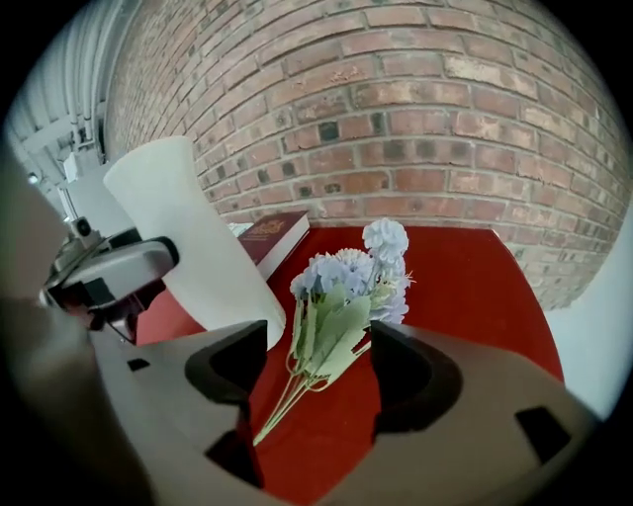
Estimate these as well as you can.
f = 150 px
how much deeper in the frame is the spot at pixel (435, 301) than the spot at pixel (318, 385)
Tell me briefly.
Approximately 44 mm.
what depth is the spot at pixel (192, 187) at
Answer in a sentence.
The camera is 92 mm from the spot at pixel (192, 187).
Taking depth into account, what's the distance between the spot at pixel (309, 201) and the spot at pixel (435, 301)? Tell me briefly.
Looks like 350 mm.
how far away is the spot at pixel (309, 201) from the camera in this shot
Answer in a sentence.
The spot at pixel (309, 201) sits about 385 mm away.
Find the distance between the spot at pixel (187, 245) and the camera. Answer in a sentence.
It's roughly 90 mm from the lens.
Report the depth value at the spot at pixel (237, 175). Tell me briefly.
405 mm.
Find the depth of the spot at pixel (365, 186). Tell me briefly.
Depth: 310 mm.
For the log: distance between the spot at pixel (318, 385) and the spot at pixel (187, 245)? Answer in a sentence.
My estimate is 185 mm.
